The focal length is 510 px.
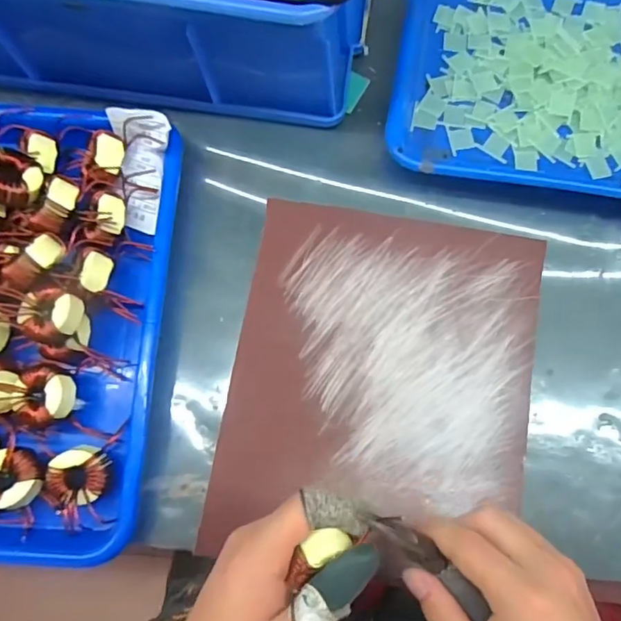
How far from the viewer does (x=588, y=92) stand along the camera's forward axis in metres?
0.42

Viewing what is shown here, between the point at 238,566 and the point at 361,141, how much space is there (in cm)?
34.4

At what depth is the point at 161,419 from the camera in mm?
400

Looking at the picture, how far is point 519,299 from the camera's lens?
39.5 cm

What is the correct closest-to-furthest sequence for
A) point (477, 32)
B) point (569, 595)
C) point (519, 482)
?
point (569, 595)
point (519, 482)
point (477, 32)

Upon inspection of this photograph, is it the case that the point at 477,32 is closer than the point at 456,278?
No

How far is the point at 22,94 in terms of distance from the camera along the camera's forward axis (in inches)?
18.50

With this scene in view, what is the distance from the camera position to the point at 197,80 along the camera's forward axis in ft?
1.40

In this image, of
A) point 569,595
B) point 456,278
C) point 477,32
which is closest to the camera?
point 569,595

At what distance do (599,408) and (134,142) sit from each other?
42.3 cm

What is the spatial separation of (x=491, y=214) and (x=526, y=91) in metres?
0.12

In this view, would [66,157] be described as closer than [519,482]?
No

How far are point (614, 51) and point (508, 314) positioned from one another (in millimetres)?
262

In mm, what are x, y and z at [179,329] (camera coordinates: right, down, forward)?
(-100, 17, 418)

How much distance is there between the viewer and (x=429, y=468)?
14.50 inches

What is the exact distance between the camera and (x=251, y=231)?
432 mm

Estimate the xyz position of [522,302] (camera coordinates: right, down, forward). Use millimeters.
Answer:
(171, -6, 394)

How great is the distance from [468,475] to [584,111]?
0.32 metres

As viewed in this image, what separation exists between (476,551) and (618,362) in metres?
0.21

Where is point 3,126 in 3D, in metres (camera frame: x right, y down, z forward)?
(-0.229, -0.137, 0.430)

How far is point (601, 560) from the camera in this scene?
339 millimetres

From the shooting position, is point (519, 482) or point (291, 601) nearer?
point (291, 601)

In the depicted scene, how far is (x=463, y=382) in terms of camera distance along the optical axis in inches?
15.15
